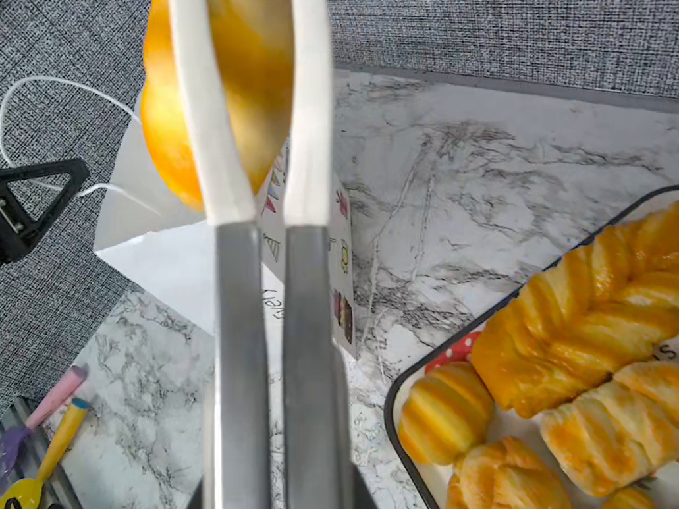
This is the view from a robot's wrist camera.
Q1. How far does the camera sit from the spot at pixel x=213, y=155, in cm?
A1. 7.2 centimeters.

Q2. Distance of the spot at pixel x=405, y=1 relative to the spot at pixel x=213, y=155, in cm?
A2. 64.2 centimeters.

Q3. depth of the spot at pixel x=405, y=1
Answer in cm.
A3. 62.0 centimeters.

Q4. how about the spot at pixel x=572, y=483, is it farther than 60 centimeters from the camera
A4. No.

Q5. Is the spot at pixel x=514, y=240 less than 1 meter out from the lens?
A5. Yes.

